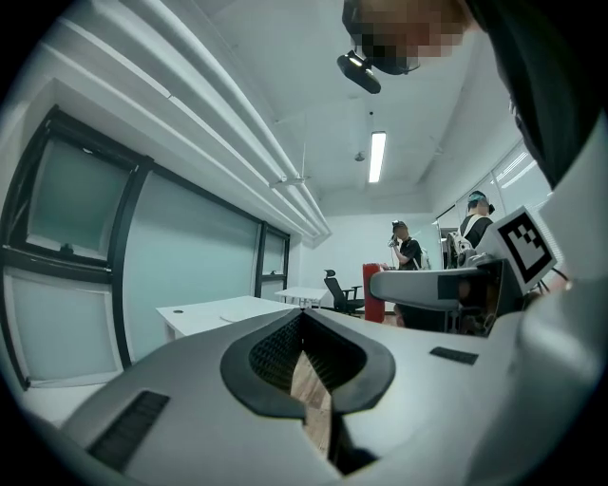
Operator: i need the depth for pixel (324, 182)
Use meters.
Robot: Maybe 3.667 meters.
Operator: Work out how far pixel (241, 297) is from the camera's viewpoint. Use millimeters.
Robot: 1315 millimeters or so.
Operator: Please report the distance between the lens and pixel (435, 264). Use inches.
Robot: Roughly 110.8 inches from the viewpoint.
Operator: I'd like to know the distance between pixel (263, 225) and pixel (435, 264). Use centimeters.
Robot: About 402.5 centimeters apart.
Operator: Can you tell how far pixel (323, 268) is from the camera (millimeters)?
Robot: Close to 3693 millimeters.
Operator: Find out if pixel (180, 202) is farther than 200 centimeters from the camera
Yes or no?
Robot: No.
